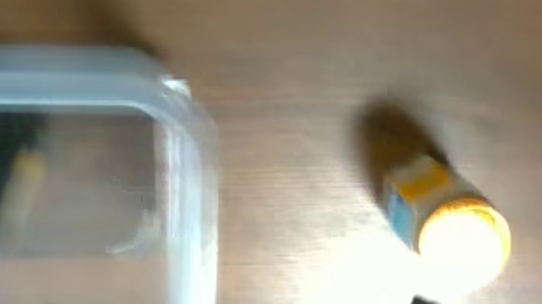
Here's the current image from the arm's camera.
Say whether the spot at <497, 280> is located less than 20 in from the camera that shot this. yes
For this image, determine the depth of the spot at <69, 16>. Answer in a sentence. From the viewpoint of this photo, the spot at <69, 16> is 9.6 in away.
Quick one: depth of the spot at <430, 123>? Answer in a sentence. From where the picture was taken, the spot at <430, 123> is about 11.8 in away.
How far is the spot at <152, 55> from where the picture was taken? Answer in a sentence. The estimated depth of the spot at <152, 55> from the camera is 10.2 in.
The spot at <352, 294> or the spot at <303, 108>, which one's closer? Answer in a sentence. In the depth comparison of the spot at <303, 108> and the spot at <352, 294>, the closer one is the spot at <303, 108>.
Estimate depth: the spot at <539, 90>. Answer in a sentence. The depth at the spot at <539, 90> is 12.0 in.
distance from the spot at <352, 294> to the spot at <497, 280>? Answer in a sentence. The Euclidean distance from the spot at <352, 294> to the spot at <497, 280> measures 3.4 in.
